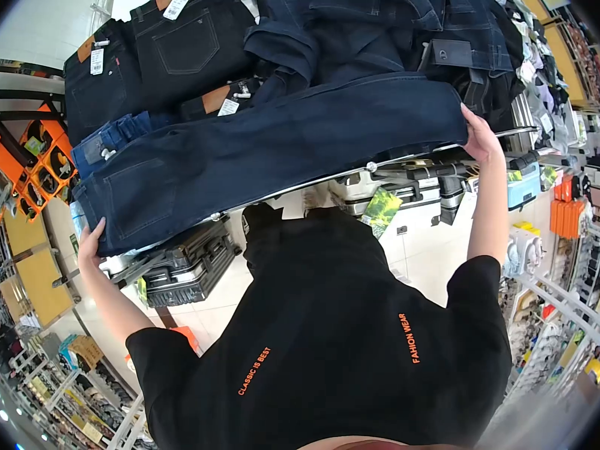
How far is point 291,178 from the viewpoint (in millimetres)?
514

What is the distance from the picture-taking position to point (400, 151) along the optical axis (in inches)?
18.47

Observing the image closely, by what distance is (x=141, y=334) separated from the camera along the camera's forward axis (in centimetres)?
32.1

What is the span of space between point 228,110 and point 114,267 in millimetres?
948

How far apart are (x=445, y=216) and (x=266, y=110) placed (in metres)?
0.781

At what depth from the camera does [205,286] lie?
906 mm

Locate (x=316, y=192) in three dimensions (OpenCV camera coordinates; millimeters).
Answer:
(93, -183, 1291)

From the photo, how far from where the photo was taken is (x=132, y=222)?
17.00 inches

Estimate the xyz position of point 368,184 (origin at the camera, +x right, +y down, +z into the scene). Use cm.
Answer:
(23.1, -13.6, 75.4)

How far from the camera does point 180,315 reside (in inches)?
63.85

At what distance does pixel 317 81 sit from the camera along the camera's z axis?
0.394 m

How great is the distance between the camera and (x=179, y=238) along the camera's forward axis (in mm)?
1105

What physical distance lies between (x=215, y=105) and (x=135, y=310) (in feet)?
1.737

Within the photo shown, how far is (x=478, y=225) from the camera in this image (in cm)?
35.1

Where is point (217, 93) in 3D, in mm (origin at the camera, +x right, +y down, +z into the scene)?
(-213, -343, 502)

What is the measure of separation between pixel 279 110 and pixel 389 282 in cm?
38.3
